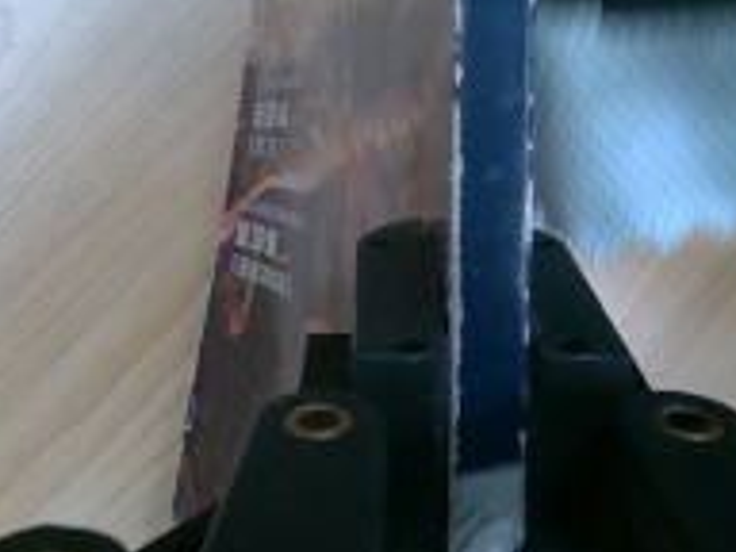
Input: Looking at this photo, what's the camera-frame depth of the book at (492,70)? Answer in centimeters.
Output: It's 7.2 cm away.
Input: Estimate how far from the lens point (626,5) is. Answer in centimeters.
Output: Its depth is about 12.3 cm.
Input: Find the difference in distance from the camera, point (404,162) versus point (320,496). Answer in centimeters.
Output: 4.6 cm farther.
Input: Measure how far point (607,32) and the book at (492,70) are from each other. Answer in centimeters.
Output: Estimated: 6.2 cm.
